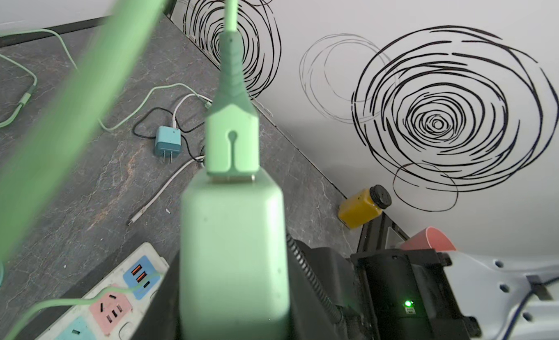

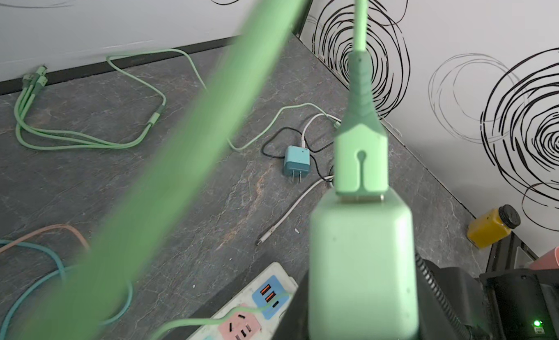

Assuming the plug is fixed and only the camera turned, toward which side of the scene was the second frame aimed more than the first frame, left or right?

Left.

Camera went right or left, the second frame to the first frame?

Right.

